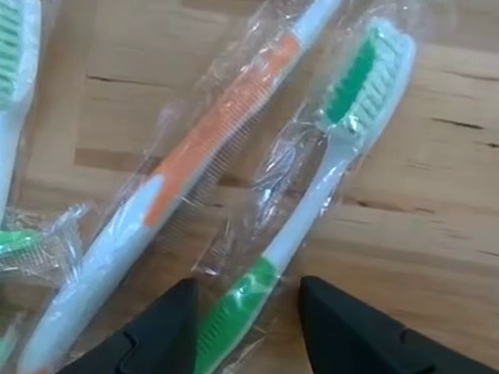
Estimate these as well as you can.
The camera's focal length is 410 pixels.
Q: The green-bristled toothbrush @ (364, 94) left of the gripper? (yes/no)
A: no
